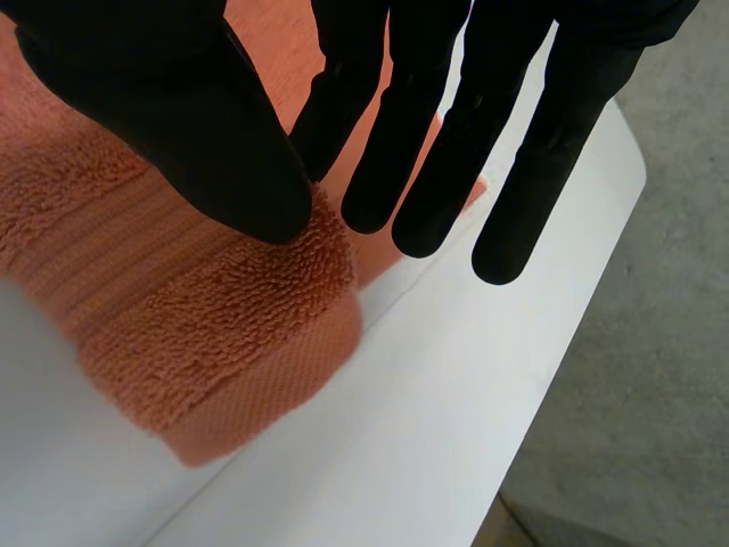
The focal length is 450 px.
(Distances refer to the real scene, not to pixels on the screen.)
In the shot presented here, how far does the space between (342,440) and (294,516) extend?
3.8 centimetres

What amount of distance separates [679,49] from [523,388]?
0.511 metres

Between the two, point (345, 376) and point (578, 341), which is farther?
point (578, 341)

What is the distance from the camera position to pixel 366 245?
0.808ft

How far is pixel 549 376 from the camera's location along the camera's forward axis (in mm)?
324

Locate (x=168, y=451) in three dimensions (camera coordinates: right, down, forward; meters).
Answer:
(-0.069, 0.066, 0.161)

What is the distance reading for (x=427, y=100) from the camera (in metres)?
0.133

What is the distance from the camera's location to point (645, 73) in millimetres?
577

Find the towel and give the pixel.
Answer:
(206,309)

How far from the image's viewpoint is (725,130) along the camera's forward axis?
55.8 centimetres

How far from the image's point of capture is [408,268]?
0.263m

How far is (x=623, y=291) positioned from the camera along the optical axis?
74.0cm

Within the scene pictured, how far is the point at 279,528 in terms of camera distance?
17.9 cm

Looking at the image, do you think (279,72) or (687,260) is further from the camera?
(687,260)

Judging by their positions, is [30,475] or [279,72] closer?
[30,475]

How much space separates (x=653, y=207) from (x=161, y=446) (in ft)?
2.349

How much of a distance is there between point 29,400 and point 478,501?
0.737 feet

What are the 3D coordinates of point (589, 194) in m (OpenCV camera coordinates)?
(0.234, -0.077, 0.456)
